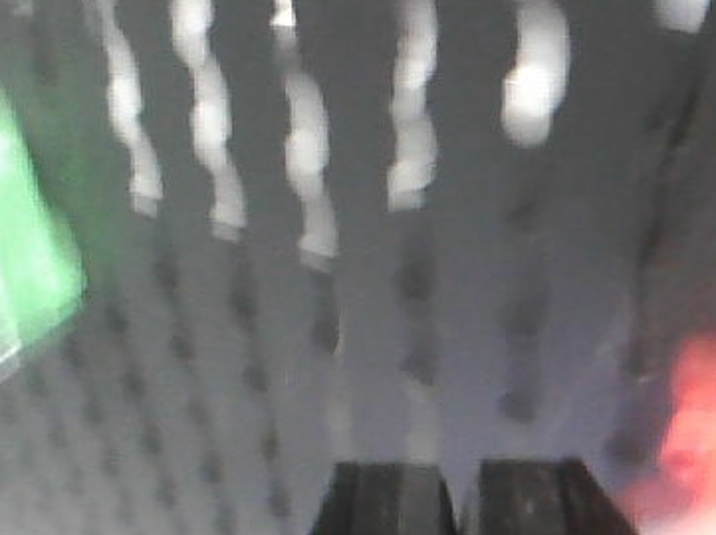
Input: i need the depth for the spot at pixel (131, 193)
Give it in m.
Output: 0.172
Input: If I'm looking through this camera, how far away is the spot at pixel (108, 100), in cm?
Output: 16.2
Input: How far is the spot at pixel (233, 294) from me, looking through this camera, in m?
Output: 0.171
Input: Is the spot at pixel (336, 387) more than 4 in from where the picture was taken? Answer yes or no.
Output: yes
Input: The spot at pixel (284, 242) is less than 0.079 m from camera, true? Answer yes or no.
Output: no
